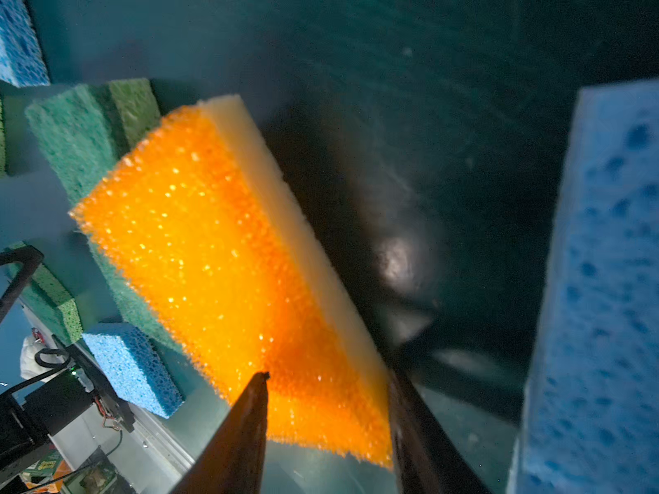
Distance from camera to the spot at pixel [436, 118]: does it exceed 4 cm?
yes
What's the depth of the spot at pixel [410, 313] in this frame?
Depth: 8.9 cm.
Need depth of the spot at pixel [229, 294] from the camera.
Roughly 8.7 cm from the viewpoint.
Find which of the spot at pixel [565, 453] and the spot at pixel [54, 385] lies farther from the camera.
It would be the spot at pixel [54, 385].
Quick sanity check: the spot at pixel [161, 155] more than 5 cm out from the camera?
yes
